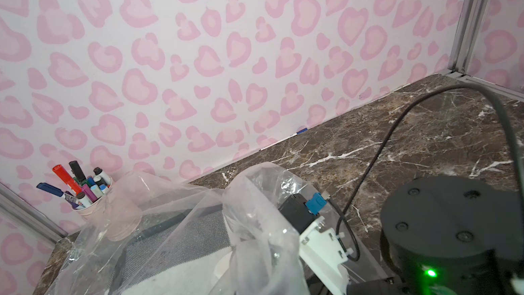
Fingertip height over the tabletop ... 10.5 in
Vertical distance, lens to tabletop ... 14.3 in
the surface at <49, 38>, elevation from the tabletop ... 14.6 in
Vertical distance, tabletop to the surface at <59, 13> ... 15.6 in
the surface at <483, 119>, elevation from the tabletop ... 0.0 in
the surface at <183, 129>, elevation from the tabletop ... 4.7 in
